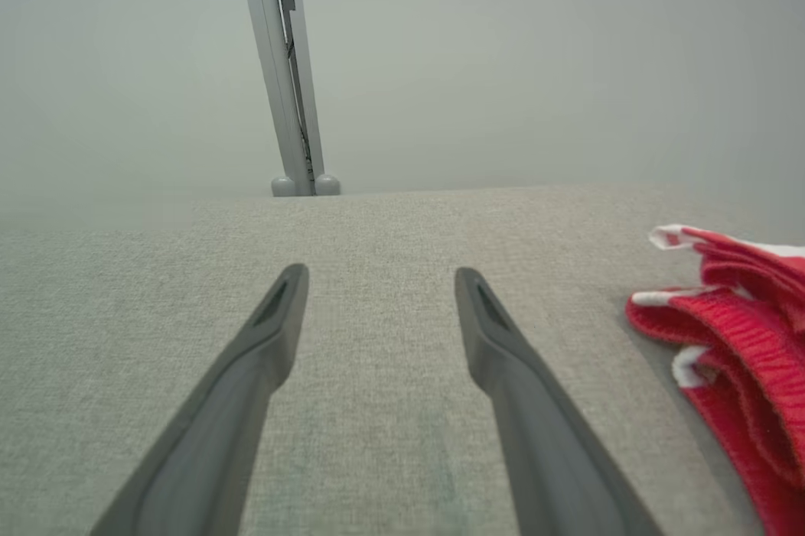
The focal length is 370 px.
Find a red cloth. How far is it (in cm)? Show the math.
Position in the image: (776, 323)
Endpoints: (751, 243), (751, 498)
Size in pixels = 498 − 243 = 255 px
Real size ≈ 8.9 cm
Distance from the camera = focal length × real size ÷ size in pixels = 370 × 8.9 ÷ 255 = 12.9 cm
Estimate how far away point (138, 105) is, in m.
0.52
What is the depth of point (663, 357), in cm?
16.9
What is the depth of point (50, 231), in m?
0.28
